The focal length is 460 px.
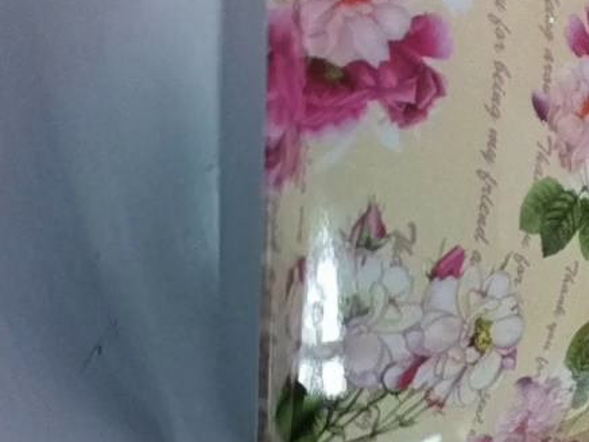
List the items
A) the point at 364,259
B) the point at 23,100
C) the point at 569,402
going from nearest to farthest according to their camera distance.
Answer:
the point at 23,100 < the point at 364,259 < the point at 569,402

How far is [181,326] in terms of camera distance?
84 mm

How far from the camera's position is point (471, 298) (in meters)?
0.099

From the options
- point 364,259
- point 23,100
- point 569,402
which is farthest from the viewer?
point 569,402

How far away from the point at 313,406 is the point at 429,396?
3.0 centimetres

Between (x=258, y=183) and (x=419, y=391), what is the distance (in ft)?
0.205

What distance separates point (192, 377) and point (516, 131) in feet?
0.285

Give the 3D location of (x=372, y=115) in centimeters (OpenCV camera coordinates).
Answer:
(1.5, -2.0, 8.3)

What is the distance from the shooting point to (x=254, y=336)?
0.089 meters

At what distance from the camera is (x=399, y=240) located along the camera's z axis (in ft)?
0.296

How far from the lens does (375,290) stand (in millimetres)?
92

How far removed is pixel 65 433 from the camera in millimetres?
82

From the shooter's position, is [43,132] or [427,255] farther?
[427,255]

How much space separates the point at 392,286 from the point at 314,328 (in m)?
0.018

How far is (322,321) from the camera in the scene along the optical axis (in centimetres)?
9.0

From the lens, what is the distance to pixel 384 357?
96mm

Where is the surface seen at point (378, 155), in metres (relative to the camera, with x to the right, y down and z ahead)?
(0.016, -0.012, 0.085)

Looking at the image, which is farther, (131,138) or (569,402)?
(569,402)

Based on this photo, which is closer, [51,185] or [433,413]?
[51,185]

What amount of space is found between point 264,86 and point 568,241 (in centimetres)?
8.4

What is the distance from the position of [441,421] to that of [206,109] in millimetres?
93

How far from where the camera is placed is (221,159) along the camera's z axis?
0.080 metres

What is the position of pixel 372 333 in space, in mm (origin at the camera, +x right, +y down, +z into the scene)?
(17, 23, 94)
